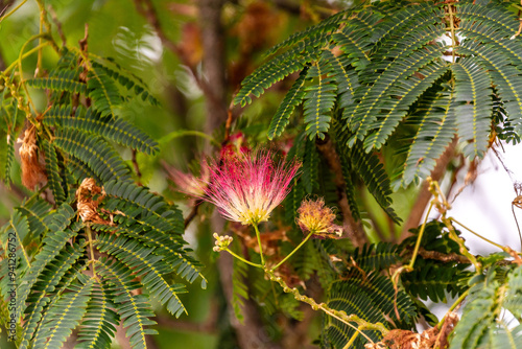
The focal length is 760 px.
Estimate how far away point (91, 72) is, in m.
0.451
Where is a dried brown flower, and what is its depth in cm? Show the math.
Position in the image: (31, 161)
Endpoints: (28, 128), (33, 189)
Size in the image = √((33 - 28)² + (189 - 128)²) = 61 px
True size ≈ 3.5 cm
Depth = focal length × true size / size in the image = 760 × 3.5 / 61 = 43.6 cm
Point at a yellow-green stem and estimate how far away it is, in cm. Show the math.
Position in the image: (330, 310)
Endpoints: (265, 272), (384, 334)
Size in the image = √((384 - 265)² + (334 - 272)²) = 134 px
True size ≈ 6.7 cm
Depth = focal length × true size / size in the image = 760 × 6.7 / 134 = 38.0 cm
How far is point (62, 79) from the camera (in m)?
0.445
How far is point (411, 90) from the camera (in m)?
0.366
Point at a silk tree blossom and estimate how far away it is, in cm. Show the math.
Position in the image: (248, 186)
Endpoints: (203, 199), (297, 172)
Size in the image = √((297 - 203)² + (199 - 172)²) = 98 px
True size ≈ 5.1 cm
Depth = focal length × true size / size in the image = 760 × 5.1 / 98 = 39.6 cm
